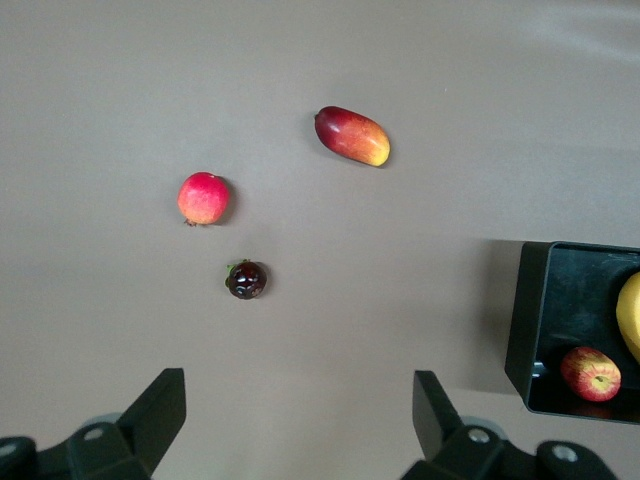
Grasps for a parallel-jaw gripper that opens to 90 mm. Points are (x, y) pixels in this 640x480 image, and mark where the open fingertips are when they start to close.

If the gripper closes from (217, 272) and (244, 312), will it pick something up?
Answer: No

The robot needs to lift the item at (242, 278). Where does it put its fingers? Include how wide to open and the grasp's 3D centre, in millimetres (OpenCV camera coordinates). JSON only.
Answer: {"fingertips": [[233, 259], [263, 297]], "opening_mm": 79, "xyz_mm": [-120, 55, 627]}

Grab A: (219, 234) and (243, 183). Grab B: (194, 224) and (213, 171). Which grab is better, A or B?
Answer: B

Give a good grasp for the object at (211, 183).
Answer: [[204, 169], [206, 227]]

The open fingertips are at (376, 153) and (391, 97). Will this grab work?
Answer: No

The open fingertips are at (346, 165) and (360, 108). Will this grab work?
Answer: Yes

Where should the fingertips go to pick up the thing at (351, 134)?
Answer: [[342, 163], [361, 109]]

